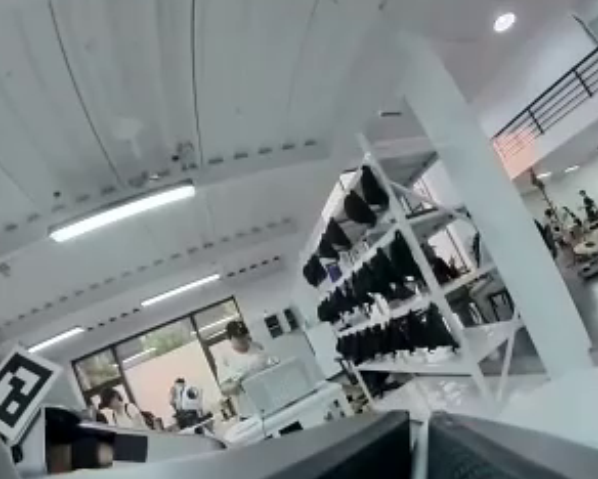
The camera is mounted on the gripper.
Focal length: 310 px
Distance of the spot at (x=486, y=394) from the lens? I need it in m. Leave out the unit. 1.25
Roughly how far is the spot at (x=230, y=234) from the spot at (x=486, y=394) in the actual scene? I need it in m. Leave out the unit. 4.03
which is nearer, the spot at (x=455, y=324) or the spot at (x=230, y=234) spot at (x=455, y=324)
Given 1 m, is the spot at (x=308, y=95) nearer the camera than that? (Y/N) N
